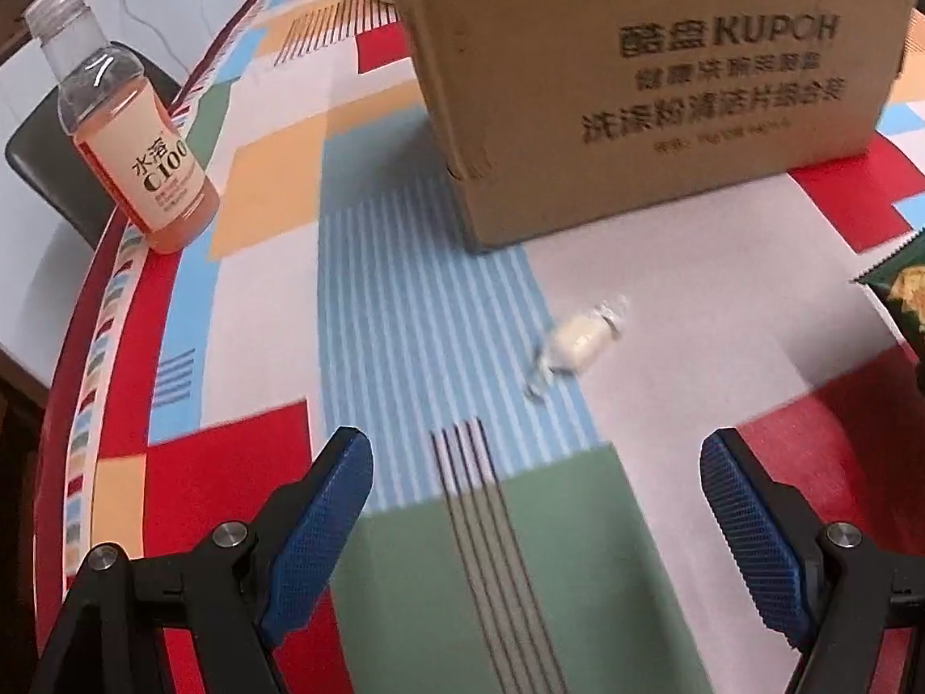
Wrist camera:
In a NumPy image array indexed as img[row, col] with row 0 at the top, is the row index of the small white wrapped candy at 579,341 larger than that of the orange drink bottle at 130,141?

yes

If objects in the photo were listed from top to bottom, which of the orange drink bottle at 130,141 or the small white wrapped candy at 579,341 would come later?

the small white wrapped candy

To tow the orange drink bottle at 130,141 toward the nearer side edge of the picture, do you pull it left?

yes

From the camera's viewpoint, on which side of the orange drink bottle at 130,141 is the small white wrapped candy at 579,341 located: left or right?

right

